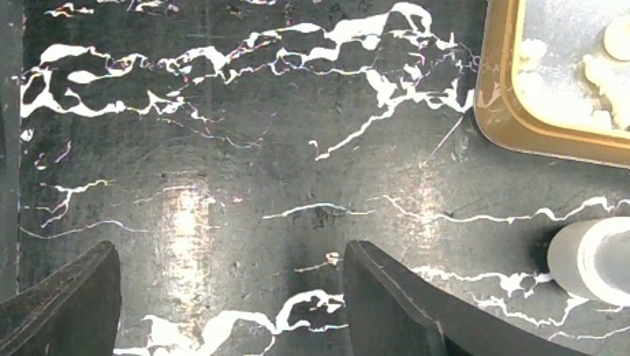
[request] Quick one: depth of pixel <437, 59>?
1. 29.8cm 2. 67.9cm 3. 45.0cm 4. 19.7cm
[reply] 1.
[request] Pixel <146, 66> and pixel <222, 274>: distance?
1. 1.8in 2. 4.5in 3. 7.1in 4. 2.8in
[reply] 2.
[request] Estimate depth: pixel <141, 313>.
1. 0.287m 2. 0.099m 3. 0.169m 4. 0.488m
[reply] 1.
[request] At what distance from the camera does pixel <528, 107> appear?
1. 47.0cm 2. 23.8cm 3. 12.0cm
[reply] 2.
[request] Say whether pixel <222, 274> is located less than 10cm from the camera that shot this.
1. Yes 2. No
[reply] 2.
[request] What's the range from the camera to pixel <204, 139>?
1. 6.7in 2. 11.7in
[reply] 2.
